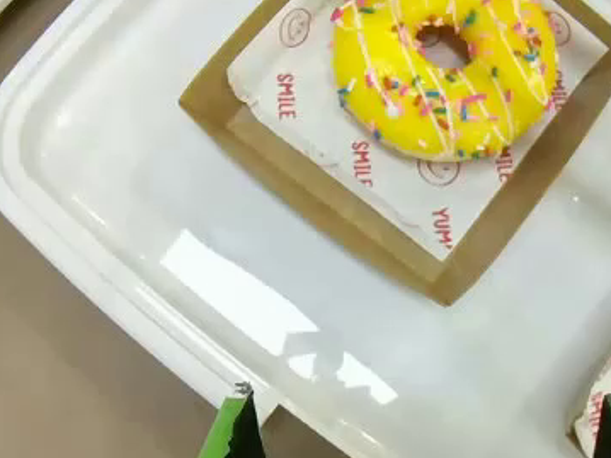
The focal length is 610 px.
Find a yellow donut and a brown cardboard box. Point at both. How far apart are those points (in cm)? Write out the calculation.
Yellow donut: pixel (434, 113), depth ≈ 22.4 cm
Brown cardboard box: pixel (308, 189), depth ≈ 24.5 cm
Gap across the image ≈ 5.6 cm
Depth gap = 24.5 − 22.4 = 2.1 cm
Distance = √(gap across the image² + depth gap²) = √(5.6² + 2.1²) = 6.0 cm
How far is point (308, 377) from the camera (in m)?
0.237
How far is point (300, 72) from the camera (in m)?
0.255
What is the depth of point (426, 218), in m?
0.252
